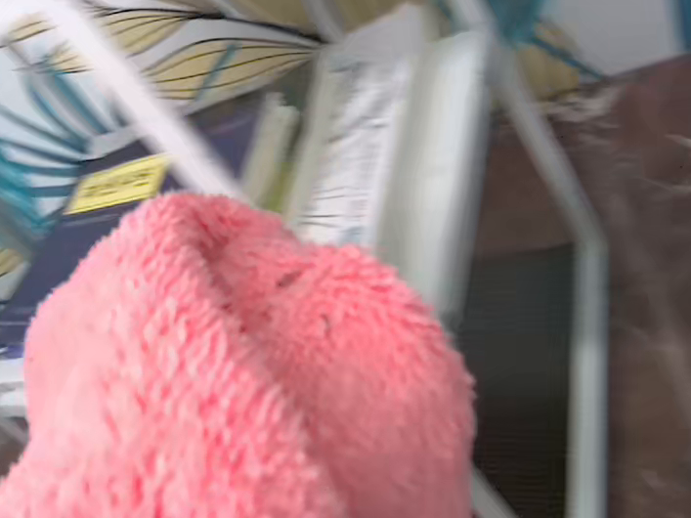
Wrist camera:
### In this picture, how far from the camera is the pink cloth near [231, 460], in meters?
Somewhere near 0.065m.

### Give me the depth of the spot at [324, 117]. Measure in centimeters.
Looks like 33.1cm.

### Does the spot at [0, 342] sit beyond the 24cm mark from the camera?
Yep.

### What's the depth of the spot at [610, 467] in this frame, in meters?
The camera is 0.380m from the spot at [610, 467].

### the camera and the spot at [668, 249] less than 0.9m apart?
Yep.

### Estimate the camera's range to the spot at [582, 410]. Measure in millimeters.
Looks like 392mm.

